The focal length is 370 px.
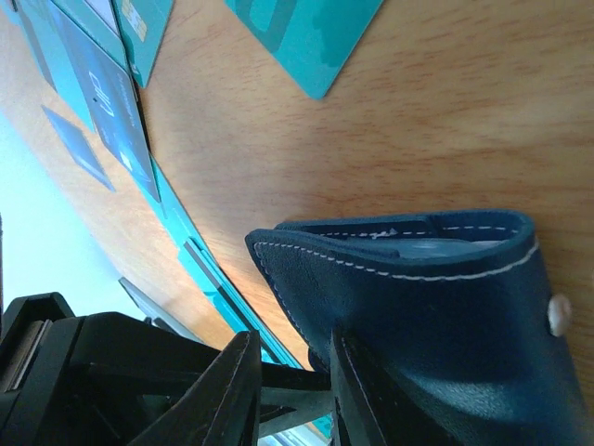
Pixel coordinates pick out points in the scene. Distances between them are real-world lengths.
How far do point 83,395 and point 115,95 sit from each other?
0.362 ft

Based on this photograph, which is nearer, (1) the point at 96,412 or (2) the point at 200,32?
(2) the point at 200,32

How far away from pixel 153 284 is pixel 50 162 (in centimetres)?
20.8

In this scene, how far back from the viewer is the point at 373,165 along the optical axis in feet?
0.239

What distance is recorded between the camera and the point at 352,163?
0.252ft

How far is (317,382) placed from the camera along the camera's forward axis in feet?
0.383

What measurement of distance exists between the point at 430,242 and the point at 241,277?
117mm

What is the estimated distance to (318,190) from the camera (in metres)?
0.090

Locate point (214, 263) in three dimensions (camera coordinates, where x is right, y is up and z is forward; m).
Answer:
(-0.041, -0.022, 0.188)

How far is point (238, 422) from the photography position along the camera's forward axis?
0.074 metres

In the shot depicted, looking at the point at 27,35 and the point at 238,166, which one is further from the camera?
the point at 27,35

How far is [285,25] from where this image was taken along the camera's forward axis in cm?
6.8

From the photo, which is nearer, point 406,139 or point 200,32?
point 406,139

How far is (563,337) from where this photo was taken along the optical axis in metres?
0.061

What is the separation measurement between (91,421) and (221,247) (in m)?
0.083

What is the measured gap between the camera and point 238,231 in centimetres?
14.3

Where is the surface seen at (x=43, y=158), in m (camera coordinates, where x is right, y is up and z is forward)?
(-0.340, 0.084, 0.489)

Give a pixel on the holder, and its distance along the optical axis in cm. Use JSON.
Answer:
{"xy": [445, 316], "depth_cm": 6.2}
